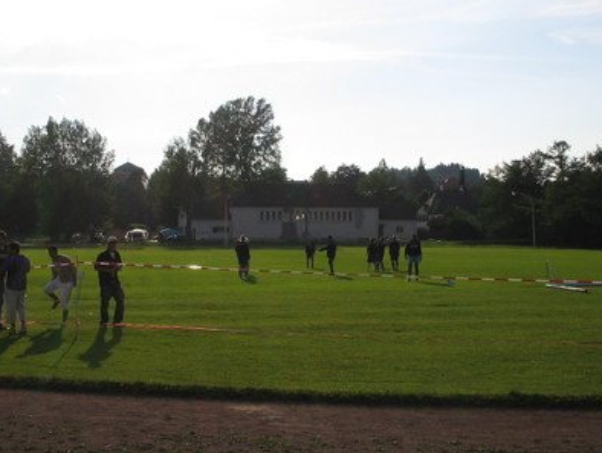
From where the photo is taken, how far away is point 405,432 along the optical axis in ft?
28.8

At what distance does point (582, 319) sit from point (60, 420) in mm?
13329

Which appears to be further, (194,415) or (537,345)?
(537,345)

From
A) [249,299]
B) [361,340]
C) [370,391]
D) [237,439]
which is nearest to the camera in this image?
[237,439]

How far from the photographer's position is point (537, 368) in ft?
40.5

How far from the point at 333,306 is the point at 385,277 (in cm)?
1300

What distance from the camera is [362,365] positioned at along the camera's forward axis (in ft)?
41.7

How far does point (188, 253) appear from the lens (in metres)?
66.1

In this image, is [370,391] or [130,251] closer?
[370,391]

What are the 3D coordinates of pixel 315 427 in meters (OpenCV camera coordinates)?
(0.16, 2.22, 8.98)

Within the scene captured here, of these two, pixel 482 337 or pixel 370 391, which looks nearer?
pixel 370 391

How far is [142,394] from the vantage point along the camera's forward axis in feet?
35.8

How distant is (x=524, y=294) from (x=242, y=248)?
12.5 m

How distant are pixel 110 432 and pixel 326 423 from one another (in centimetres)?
237

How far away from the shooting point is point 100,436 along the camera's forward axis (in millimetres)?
8559

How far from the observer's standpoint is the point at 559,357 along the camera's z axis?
526 inches

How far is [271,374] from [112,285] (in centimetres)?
645

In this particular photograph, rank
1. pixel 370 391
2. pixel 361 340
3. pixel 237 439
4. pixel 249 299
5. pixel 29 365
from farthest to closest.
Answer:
pixel 249 299, pixel 361 340, pixel 29 365, pixel 370 391, pixel 237 439

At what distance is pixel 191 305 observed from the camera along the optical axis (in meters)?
22.3

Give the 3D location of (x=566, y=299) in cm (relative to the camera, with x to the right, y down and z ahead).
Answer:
(775, 213, 2366)

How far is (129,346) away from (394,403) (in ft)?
20.2

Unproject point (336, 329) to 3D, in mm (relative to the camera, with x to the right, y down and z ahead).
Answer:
(757, 2176, 17117)

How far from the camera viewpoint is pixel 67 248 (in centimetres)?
7872
